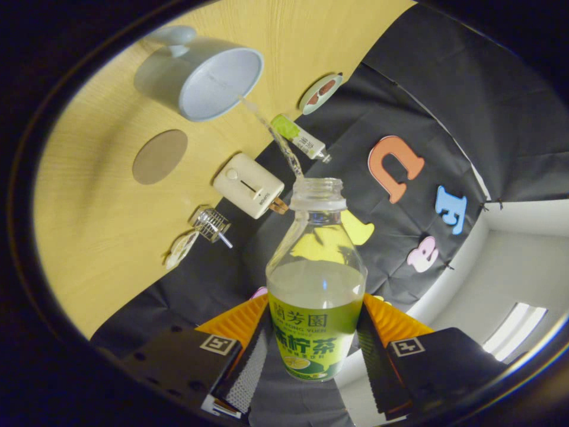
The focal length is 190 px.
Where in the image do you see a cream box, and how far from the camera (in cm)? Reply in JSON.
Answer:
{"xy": [249, 185], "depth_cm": 48.2}

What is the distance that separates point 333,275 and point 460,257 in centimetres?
147.2

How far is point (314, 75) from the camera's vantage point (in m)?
0.418

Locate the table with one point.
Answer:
(100, 225)

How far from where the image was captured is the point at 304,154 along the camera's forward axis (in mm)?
743

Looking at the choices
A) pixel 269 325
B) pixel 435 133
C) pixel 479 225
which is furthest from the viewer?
pixel 479 225

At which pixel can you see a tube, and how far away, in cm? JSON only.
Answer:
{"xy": [300, 137], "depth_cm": 50.8}

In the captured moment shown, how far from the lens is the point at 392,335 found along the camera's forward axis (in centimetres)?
6.8

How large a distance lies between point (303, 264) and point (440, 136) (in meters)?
1.143

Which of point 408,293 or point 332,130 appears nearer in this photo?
point 332,130

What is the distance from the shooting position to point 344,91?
2.195 feet

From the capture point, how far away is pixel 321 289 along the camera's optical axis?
0.092 metres

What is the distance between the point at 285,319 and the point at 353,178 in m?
0.770

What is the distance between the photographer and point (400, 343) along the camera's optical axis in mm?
55

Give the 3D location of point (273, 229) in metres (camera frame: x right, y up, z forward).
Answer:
(-0.047, -0.078, 0.802)

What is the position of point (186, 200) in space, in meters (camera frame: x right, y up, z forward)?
(-0.281, 0.042, 0.489)

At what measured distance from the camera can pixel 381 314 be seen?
3.60 inches

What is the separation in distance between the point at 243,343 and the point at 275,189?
44.1 cm

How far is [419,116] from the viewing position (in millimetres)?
677

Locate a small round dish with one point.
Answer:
[320,93]
